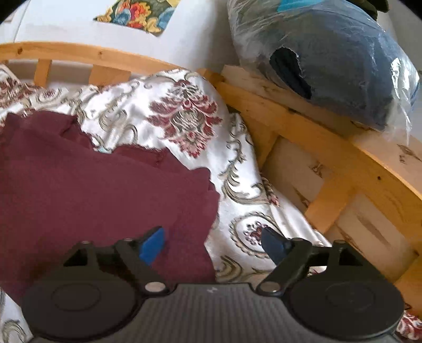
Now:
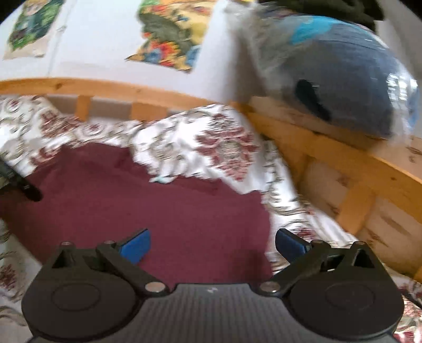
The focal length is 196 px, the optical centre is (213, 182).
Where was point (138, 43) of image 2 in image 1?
[108, 3]
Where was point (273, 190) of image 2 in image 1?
[234, 171]
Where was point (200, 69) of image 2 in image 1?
[171, 33]
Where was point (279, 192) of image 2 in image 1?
[239, 174]
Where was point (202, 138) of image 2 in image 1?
[159, 105]
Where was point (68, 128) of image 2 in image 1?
[24, 95]
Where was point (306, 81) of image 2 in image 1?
[288, 51]
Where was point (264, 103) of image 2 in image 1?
[237, 72]
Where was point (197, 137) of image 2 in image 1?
[153, 105]
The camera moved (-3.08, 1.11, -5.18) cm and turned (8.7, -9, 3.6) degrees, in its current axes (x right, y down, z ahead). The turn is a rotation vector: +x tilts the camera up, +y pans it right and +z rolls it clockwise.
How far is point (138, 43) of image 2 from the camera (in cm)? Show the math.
Same point in image 1: (108, 3)
Lens distortion: too large to triangulate
Estimated depth ~ 50.8 cm
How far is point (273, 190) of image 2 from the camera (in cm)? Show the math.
Same point in image 1: (234, 171)
Lens distortion: small
Without the rotation = (234, 171) rotated by (-8.7, 9, -3.6) degrees = (266, 199)
Shift in y = 199 - 190 = 9 px, too small to triangulate
Estimated depth ~ 37.6 cm
